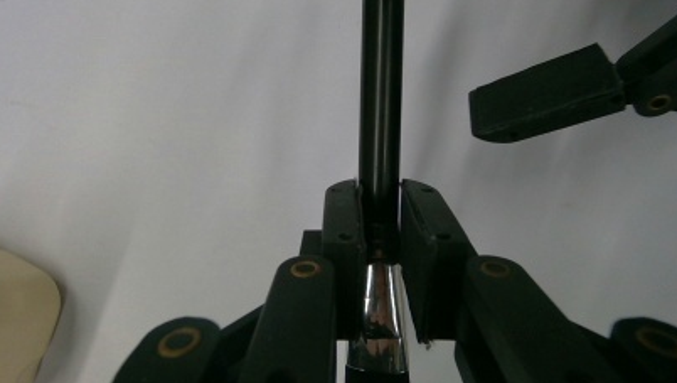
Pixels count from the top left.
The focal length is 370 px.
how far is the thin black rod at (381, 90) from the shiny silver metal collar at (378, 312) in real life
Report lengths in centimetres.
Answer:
The distance is about 5.2 cm.
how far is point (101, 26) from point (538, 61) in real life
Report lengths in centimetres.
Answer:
The distance is about 23.4 cm.
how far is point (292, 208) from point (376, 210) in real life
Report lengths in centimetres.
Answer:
The distance is about 10.1 cm.
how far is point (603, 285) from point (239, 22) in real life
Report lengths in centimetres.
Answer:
The distance is about 21.8 cm.
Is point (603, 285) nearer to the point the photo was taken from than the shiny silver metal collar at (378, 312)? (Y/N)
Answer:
N
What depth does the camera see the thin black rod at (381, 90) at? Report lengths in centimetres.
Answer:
Roughly 8.3 cm.
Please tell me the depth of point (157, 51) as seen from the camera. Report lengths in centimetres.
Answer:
20.2 cm, roughly.
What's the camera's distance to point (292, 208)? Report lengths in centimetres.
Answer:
Point (292, 208) sits about 18.6 cm away.
